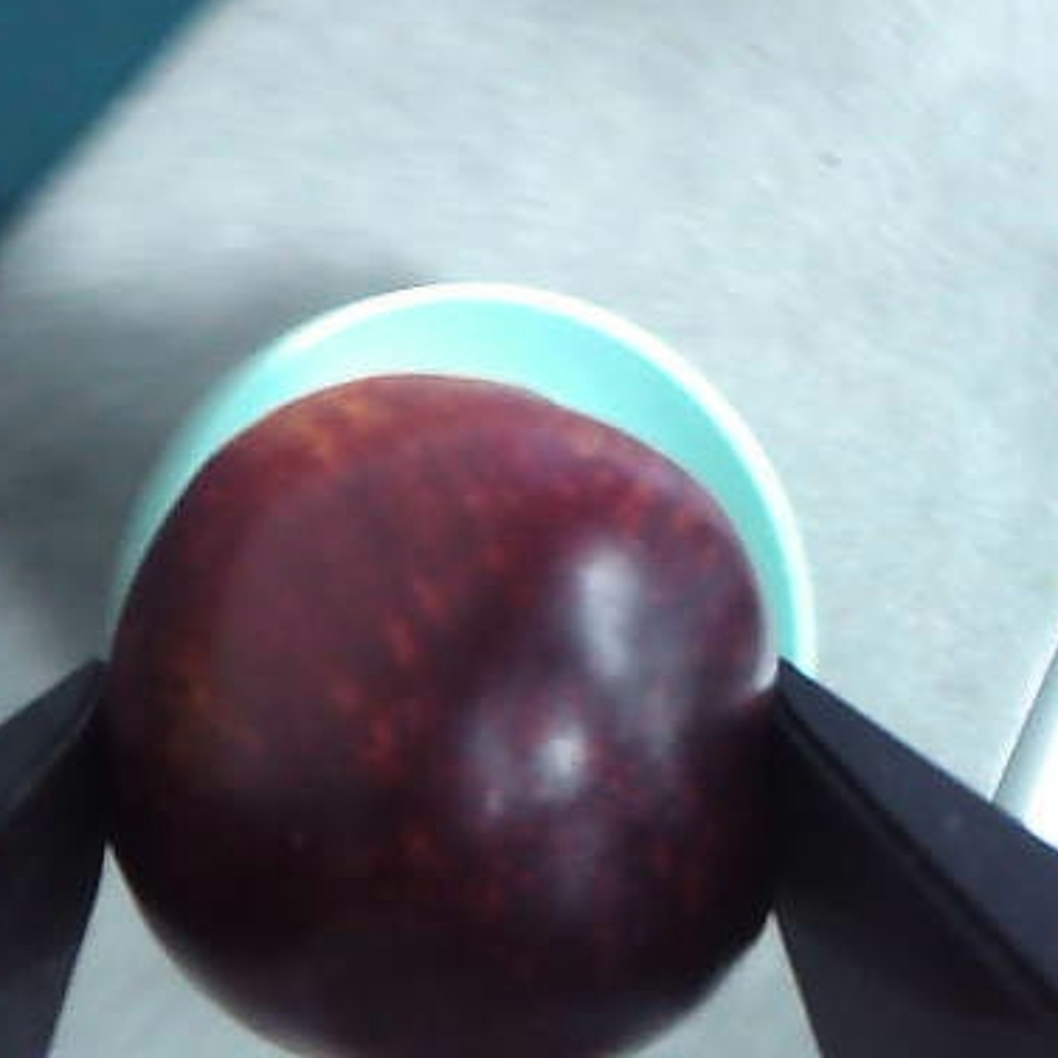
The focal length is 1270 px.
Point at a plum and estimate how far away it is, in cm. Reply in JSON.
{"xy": [443, 724], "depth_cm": 8.9}
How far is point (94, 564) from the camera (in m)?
0.264
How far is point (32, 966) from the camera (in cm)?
10.0
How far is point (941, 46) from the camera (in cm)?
35.5
